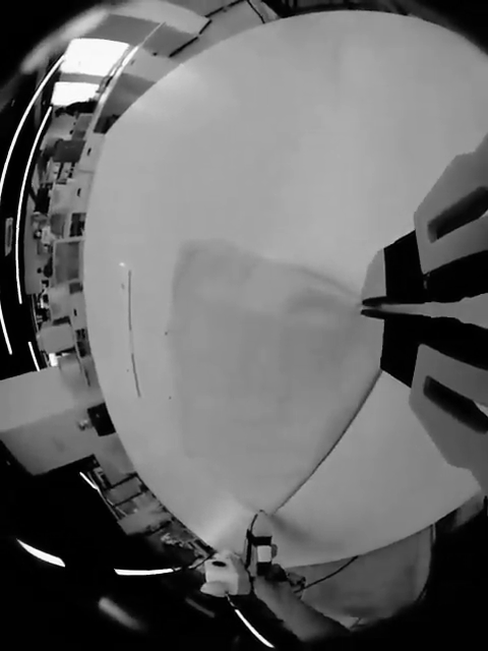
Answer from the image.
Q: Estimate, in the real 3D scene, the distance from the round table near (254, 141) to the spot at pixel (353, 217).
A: 109 millimeters.
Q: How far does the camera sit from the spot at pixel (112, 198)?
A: 354 millimeters.
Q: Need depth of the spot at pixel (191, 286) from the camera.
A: 219 millimeters.
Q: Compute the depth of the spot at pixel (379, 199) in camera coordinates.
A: 103 millimeters.
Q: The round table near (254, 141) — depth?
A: 141 millimeters.
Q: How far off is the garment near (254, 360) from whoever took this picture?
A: 186 millimeters.
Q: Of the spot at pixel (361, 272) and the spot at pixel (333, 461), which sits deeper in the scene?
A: The spot at pixel (333, 461).
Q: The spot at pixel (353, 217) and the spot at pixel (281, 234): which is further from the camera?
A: The spot at pixel (281, 234).
